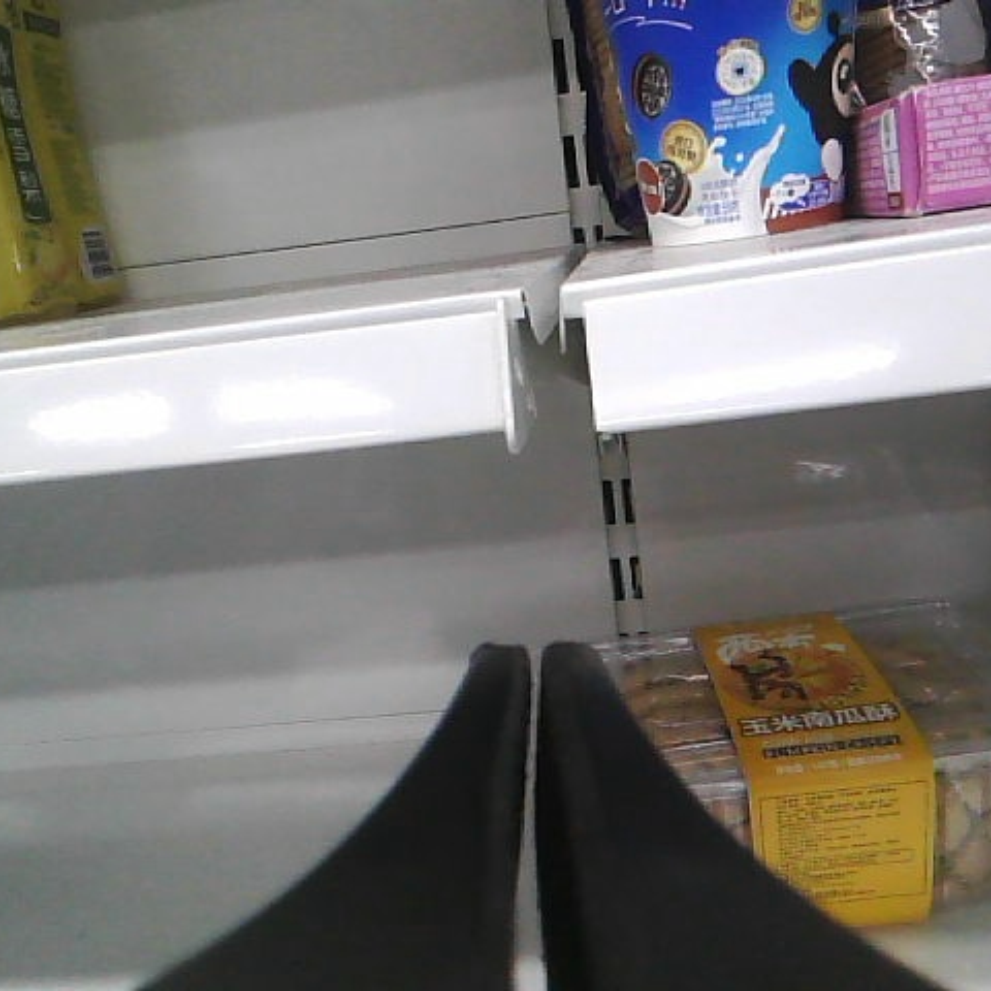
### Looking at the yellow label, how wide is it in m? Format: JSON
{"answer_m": 0.072}

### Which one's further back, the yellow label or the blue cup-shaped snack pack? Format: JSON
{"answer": "yellow label"}

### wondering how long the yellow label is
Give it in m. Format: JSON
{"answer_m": 0.147}

